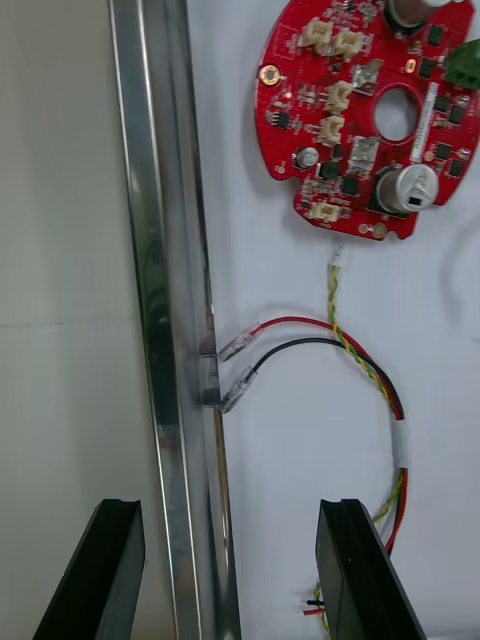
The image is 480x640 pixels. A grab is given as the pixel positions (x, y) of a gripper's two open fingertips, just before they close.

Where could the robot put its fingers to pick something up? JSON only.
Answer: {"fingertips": [[390, 136], [402, 242]]}

